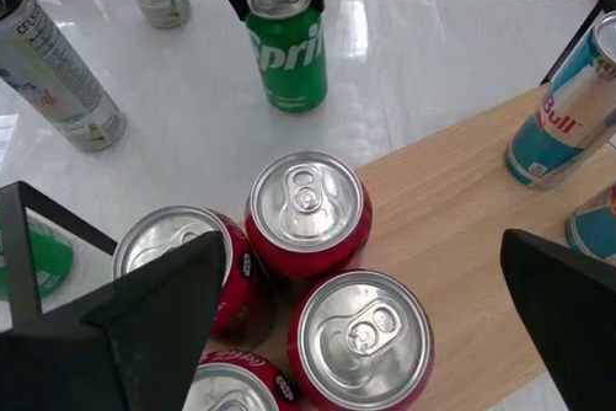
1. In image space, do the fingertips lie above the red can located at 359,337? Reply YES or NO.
YES
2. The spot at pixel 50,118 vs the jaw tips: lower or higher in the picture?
higher
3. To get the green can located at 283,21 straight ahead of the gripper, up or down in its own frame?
up
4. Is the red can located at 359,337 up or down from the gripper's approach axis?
down
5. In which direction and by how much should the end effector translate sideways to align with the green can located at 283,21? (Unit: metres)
left by 0.045
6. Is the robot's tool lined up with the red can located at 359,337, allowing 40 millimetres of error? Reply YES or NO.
NO
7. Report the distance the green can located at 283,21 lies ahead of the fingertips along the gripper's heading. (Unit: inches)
9.3
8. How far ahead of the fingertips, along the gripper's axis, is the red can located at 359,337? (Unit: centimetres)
4.0
